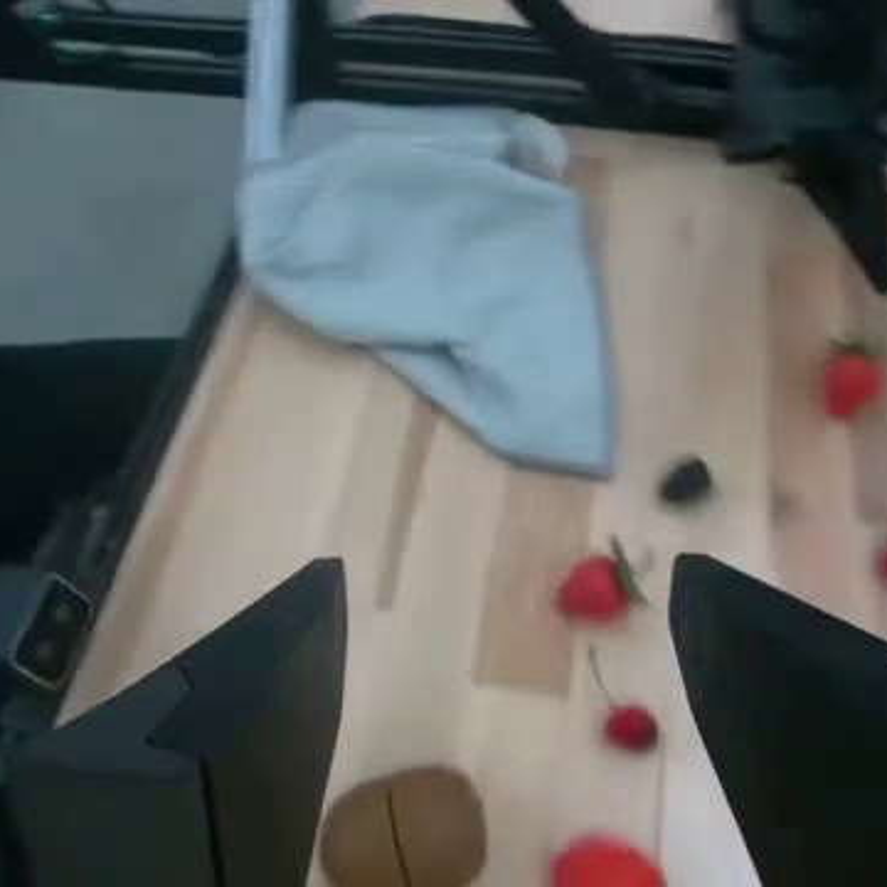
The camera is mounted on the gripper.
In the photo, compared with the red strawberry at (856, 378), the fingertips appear lower.
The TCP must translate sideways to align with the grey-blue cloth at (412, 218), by 25 millimeters left.
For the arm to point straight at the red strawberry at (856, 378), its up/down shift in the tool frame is 57 millimeters down.
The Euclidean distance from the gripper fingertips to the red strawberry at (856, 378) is 381 millimeters.
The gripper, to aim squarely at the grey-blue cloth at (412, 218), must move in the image up.
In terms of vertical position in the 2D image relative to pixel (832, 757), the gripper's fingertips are further up.
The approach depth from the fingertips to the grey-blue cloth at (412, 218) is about 421 millimeters.
